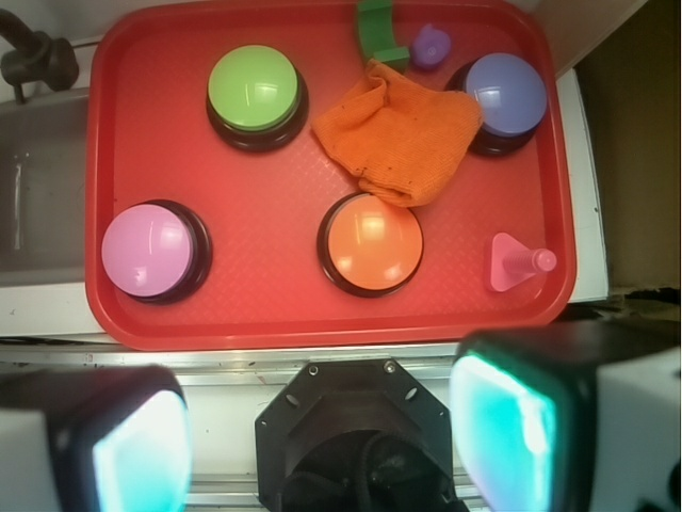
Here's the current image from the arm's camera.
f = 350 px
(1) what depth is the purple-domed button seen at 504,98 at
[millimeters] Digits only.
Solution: 270
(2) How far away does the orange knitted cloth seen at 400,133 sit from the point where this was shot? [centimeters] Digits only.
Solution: 27.4
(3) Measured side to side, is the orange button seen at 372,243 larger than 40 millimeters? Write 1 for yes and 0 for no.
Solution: 1
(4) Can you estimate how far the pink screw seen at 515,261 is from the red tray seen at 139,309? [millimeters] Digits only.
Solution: 305
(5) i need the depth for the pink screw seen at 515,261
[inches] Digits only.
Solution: 10.5
